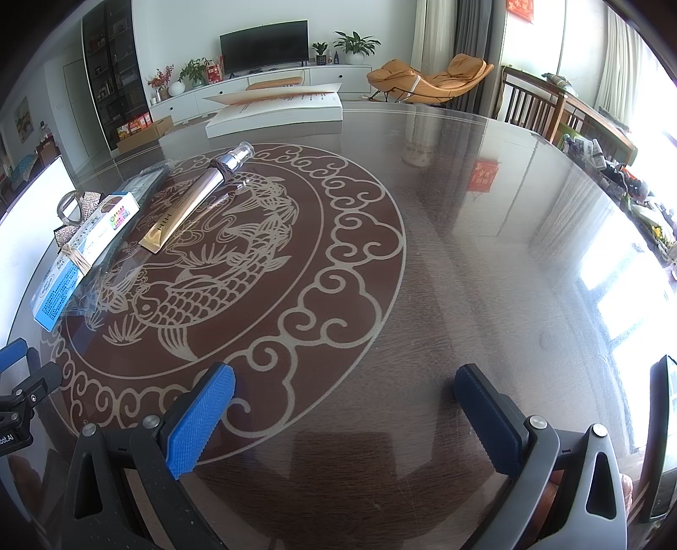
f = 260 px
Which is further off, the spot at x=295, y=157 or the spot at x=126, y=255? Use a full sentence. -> Of the spot at x=295, y=157 and the spot at x=126, y=255, the one sitting further away is the spot at x=295, y=157.
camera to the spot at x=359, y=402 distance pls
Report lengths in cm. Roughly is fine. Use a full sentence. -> The z-distance from the camera to the spot at x=359, y=402 is 11 cm.
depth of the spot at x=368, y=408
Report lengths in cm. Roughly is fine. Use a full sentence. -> The estimated depth of the spot at x=368, y=408 from the camera is 11 cm.
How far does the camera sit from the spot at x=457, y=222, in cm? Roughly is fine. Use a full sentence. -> The range from the camera to the spot at x=457, y=222 is 18 cm.
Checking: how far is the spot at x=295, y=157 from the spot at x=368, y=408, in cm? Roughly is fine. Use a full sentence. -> The distance separating the spot at x=295, y=157 and the spot at x=368, y=408 is roughly 24 cm.
